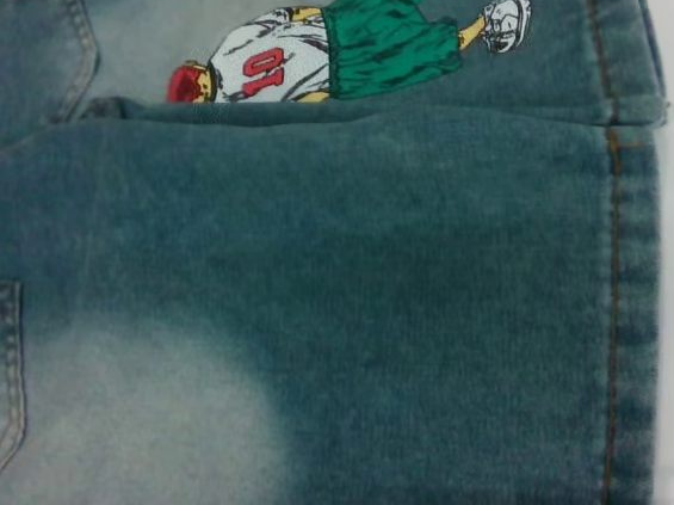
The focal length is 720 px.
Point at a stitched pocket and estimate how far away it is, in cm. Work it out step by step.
Pixel: (12, 386)
Edge pixels: (12, 283), (12, 455)
Apparent span = 455 - 283 = 172 px
Actual span ≈ 7.0 cm
Depth = focal length × actual span / apparent span = 720 × 7.0 / 172 = 29.3 cm
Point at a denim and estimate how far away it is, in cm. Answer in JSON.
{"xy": [385, 299], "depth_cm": 25.4}
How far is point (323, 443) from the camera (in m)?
0.249
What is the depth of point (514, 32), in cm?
27.0
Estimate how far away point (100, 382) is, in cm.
27.9
